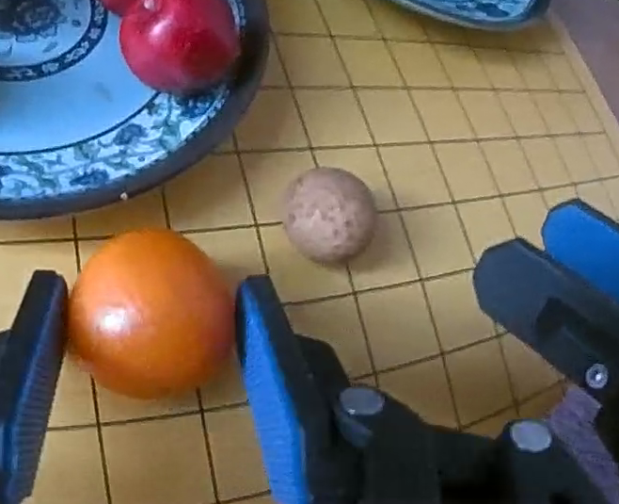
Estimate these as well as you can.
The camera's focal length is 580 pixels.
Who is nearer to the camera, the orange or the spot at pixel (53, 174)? orange
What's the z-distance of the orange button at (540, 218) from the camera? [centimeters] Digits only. Not in view
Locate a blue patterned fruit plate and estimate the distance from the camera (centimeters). (22, 158), 12.6 centimeters
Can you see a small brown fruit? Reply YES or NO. YES
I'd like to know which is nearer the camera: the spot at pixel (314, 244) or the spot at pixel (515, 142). spot at pixel (314, 244)
